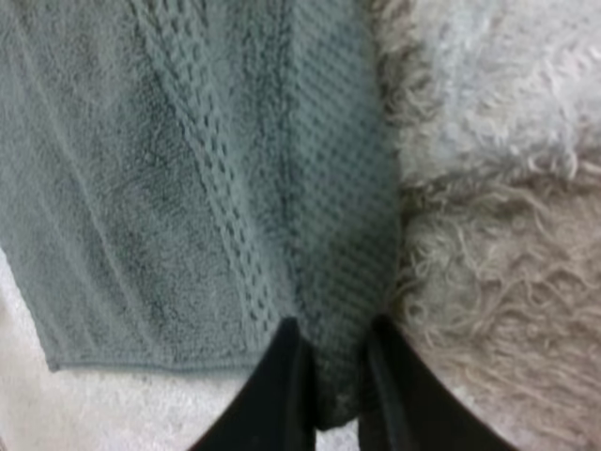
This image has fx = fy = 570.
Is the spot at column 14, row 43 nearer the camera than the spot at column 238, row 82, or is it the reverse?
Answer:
the spot at column 238, row 82
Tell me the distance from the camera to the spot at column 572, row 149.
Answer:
3.5 inches
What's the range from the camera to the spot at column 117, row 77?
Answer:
6.7 inches
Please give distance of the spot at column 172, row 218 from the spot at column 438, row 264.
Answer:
3.8 inches
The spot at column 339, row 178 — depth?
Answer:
4.3 inches
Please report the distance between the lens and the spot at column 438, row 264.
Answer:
4.5 inches
